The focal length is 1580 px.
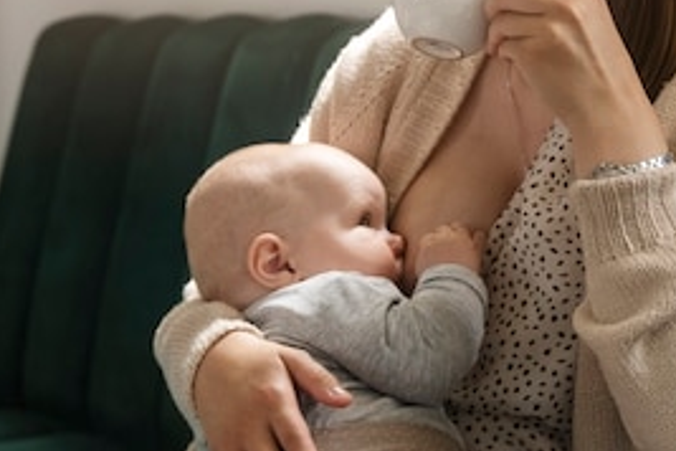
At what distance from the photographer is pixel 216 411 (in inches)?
52.2

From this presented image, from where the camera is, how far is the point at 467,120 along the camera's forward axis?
5.11ft

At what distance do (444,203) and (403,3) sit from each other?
21cm

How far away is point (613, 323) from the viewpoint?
1232 mm

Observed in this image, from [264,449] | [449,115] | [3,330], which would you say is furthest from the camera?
[3,330]

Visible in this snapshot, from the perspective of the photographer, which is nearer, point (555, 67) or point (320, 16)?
point (555, 67)

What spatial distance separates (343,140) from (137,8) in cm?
114

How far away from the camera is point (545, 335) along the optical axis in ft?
4.53

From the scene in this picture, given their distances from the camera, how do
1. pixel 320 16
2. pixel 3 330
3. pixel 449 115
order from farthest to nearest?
pixel 3 330
pixel 320 16
pixel 449 115

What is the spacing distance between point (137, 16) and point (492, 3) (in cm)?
145

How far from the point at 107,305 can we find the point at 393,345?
114 centimetres

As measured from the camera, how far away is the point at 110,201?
2.44m

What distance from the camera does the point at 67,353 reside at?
8.00ft

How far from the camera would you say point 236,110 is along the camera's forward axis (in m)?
2.20

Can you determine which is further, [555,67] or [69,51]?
[69,51]

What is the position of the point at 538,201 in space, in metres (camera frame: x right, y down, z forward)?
(0.18, -0.02, 1.41)

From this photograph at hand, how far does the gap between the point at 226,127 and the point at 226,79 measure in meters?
0.08

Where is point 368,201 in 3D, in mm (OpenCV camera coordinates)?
(27, -22, 1439)

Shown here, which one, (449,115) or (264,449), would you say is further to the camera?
(449,115)

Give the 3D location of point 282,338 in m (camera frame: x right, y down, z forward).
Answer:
(-0.05, 0.10, 1.35)

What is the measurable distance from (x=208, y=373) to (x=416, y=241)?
241 mm

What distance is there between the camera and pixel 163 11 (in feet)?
8.64

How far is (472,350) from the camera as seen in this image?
4.34ft
